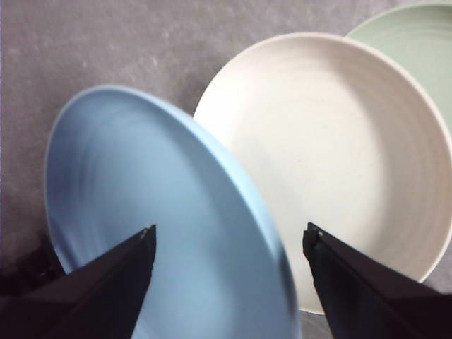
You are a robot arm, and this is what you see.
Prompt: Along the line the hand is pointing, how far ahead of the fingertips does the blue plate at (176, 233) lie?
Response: 1.8 in

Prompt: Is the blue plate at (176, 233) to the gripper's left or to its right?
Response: left

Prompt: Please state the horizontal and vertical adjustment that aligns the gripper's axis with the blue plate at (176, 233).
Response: left 1.2 in / down 1.1 in

